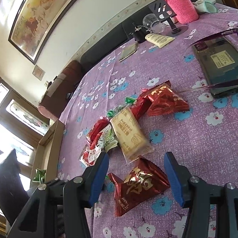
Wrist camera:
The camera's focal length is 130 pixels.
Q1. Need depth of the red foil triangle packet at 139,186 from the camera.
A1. approximately 4.4 inches

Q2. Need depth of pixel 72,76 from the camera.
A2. approximately 66.6 inches

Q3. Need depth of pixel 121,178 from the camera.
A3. approximately 6.4 inches

